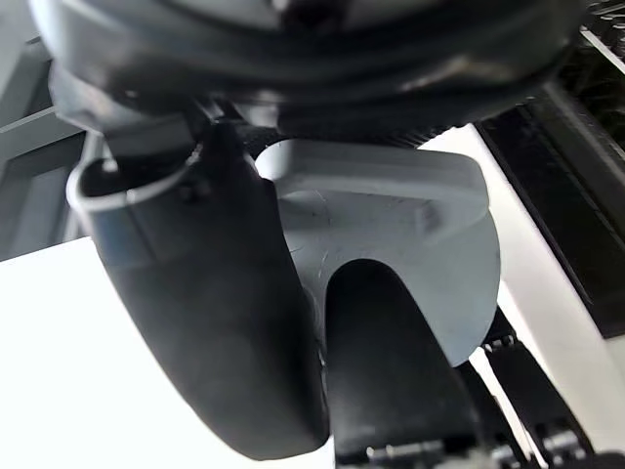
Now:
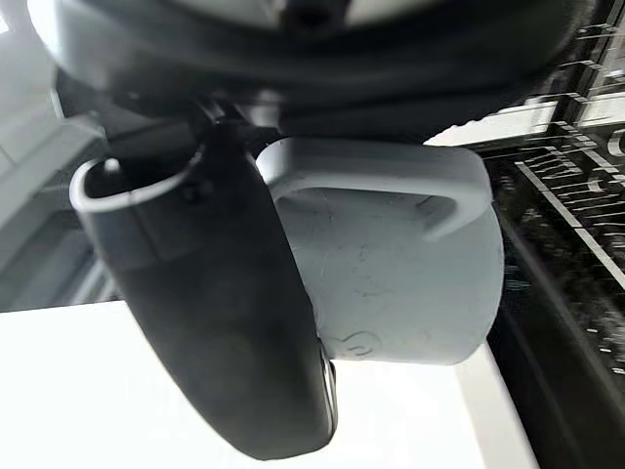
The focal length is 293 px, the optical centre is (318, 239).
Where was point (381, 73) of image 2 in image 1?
on the gripper
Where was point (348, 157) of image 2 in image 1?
moved
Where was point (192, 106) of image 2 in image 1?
on the gripper
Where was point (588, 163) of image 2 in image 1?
out of view
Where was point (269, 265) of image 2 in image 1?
on the gripper
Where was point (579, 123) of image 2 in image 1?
out of view
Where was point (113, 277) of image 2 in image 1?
on the gripper
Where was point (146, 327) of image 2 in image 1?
on the gripper
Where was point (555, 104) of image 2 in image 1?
out of view
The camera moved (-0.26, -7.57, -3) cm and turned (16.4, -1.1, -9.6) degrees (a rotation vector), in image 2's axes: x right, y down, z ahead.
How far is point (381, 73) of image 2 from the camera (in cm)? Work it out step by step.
Match in image 1: it moves with the camera, so can't triangulate
Depth ≈ 4.5 cm
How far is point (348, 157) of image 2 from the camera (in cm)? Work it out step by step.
Match in image 1: it moved, so can't triangulate
Depth ≈ 6.3 cm
